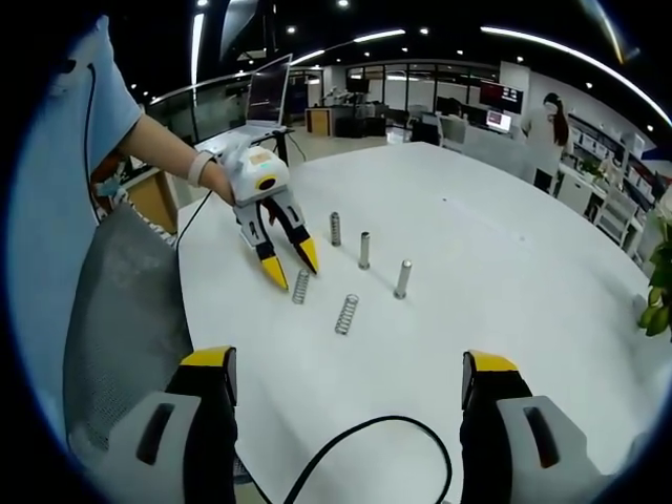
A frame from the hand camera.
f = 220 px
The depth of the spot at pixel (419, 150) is 89.5 cm.
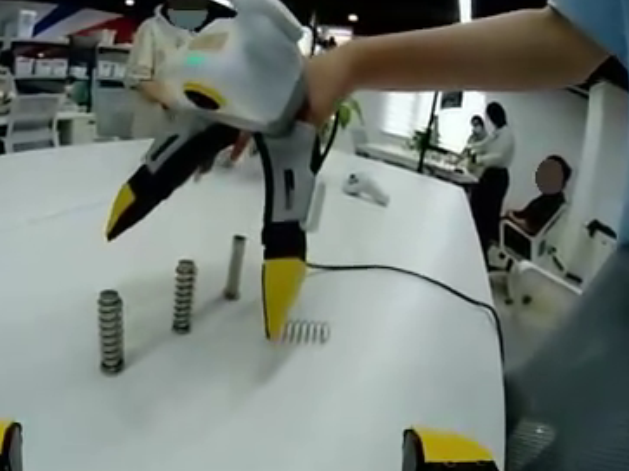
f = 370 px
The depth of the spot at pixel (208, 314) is 29.1 cm.
